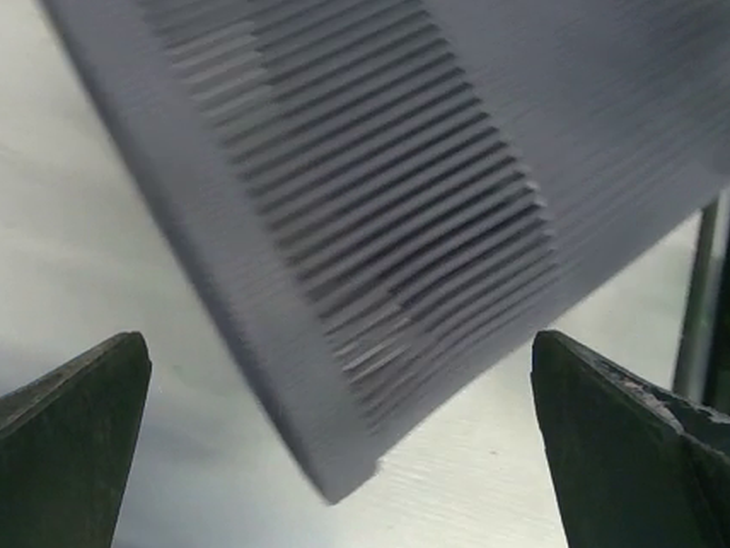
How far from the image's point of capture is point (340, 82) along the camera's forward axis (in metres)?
0.197

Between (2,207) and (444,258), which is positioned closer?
(444,258)

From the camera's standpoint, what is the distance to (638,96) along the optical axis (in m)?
0.228

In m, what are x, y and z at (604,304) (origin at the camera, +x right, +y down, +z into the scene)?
(0.159, 0.020, 0.447)

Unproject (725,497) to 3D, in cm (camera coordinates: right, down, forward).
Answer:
(4.0, 2.5, 7.5)

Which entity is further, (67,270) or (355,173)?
(67,270)

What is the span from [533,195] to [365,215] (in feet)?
0.184

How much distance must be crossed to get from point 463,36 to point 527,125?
3.5cm

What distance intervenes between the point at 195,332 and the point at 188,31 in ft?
0.830

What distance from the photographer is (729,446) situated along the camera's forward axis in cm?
8.4

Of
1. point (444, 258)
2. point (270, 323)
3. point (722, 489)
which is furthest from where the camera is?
point (444, 258)

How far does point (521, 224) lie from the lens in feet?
0.688

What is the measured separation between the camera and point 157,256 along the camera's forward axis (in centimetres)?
41.2

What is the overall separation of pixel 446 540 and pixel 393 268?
0.903ft

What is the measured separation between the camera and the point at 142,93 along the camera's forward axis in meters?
0.177

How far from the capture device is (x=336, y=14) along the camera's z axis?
201 millimetres

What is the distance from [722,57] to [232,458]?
32.6 cm

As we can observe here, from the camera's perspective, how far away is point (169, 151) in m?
0.176

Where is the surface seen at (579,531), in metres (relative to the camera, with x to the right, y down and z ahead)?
(0.038, 0.046, 0.121)

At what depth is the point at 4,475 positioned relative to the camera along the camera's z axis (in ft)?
0.279

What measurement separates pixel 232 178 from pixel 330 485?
0.294ft

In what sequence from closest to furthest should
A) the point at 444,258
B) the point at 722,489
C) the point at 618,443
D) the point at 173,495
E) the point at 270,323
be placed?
the point at 722,489, the point at 618,443, the point at 270,323, the point at 444,258, the point at 173,495

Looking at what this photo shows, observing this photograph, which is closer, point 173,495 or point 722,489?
point 722,489
